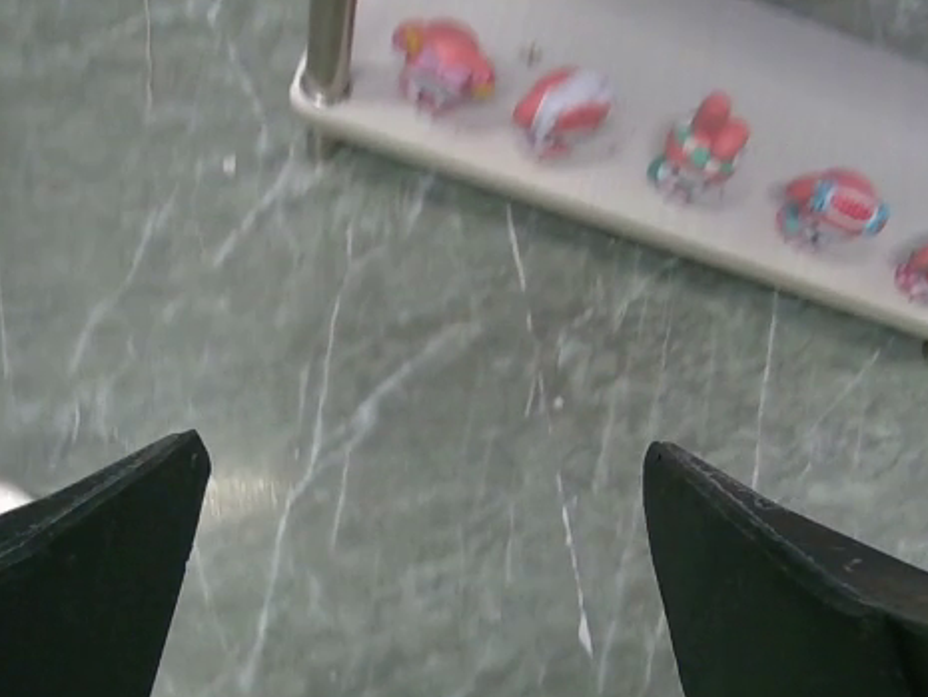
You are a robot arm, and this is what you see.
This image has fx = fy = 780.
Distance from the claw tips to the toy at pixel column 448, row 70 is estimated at 31.5 cm.
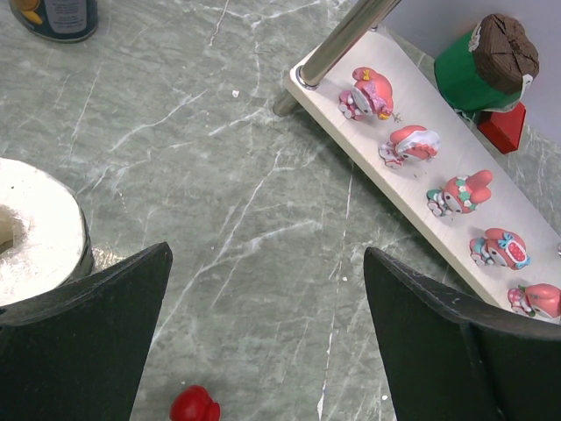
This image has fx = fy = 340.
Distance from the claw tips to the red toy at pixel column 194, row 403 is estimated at 18.4 cm.
